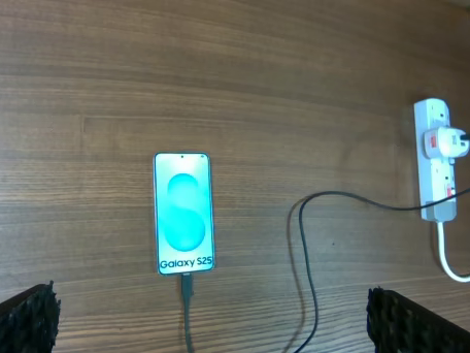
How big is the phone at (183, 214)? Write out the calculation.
True span ≈ 14.4 cm
Edge pixels: (180, 153), (186, 271)
Span in the image = √((186 - 180)² + (271 - 153)²) = 118 px
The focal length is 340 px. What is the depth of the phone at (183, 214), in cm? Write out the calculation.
Depth = focal length × true span / span in the image = 340 × 14.4 / 118 = 41.5 cm
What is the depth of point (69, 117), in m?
0.38
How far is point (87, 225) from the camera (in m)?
0.38
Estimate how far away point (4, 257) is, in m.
0.34
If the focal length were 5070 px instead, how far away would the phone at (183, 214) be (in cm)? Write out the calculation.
Depth = focal length × true span / span in the image = 5070 × 14.4 / 118 = 618.7 cm
